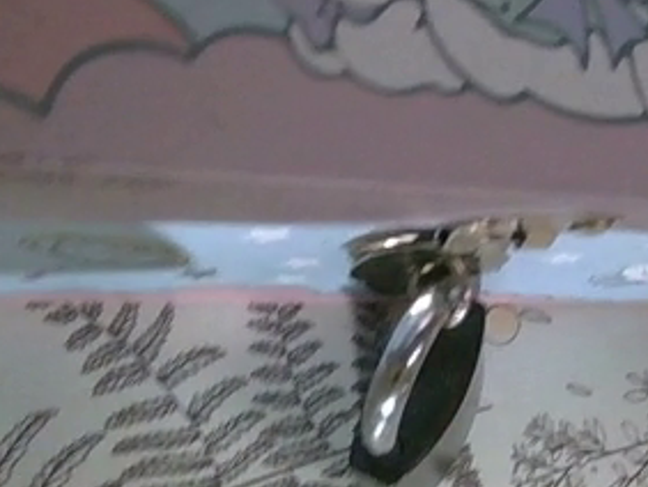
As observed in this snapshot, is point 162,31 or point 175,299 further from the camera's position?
point 175,299

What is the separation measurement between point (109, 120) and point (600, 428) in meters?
0.13

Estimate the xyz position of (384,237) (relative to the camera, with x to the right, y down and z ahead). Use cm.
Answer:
(0.7, -0.1, 10.3)

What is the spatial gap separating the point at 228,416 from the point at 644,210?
0.259 feet

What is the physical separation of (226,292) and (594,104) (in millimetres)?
77

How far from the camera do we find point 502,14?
3.54 inches

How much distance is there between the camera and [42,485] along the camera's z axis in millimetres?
133

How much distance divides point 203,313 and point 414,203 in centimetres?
7.1

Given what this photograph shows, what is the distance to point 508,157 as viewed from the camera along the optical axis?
0.09m

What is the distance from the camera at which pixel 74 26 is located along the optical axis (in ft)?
0.24

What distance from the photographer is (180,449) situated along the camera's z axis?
0.466 feet

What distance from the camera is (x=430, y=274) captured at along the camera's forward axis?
122mm

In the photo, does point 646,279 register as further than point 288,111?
Yes

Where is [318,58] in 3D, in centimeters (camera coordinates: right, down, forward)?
(0.0, -1.6, 8.1)

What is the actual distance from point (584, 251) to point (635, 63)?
0.103 feet

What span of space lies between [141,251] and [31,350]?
0.04 meters

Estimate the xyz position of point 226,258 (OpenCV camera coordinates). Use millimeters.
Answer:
(-12, 2, 116)

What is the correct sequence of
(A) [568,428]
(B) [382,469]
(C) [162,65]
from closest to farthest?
(C) [162,65] → (B) [382,469] → (A) [568,428]

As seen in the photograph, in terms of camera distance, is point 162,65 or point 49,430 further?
point 49,430

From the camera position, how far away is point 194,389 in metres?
0.14

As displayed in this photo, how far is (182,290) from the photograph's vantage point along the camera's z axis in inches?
5.77

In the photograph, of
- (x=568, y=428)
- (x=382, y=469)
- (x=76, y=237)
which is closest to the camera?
(x=76, y=237)

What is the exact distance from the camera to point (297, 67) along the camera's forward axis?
3.13 inches
